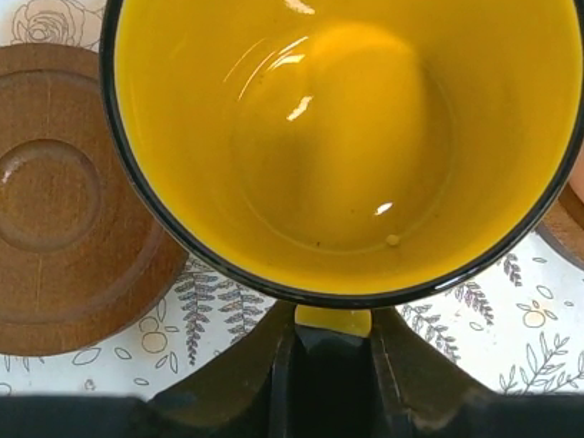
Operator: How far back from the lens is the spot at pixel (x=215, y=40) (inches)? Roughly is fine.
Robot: About 5 in.
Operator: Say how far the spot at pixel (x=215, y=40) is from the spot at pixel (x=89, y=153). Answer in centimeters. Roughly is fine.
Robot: Best guess: 9 cm.
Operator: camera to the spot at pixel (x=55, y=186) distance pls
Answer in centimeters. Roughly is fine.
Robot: Around 21 cm.
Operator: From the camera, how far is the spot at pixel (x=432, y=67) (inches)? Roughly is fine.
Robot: 6 in.
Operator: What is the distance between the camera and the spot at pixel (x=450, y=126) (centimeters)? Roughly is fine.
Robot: Close to 15 cm.
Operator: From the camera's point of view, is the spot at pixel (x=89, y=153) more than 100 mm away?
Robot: Yes
